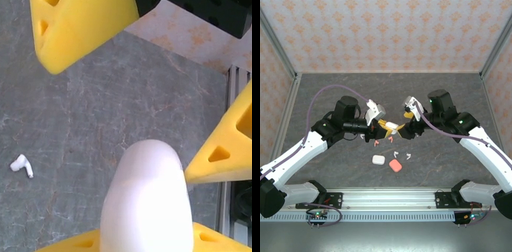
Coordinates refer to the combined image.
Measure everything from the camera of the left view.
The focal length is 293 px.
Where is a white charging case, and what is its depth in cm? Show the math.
Location: (145, 215)
Opposite edges: (100, 225), (191, 225)
Size in pixels = 191 - 100 = 91 px
Real size ~ 2.0 cm
Distance = focal length * real size / size in pixels = 293 * 2.0 / 91 = 6.4 cm
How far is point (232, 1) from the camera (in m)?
0.128
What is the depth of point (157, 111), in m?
0.519
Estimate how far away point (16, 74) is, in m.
0.469
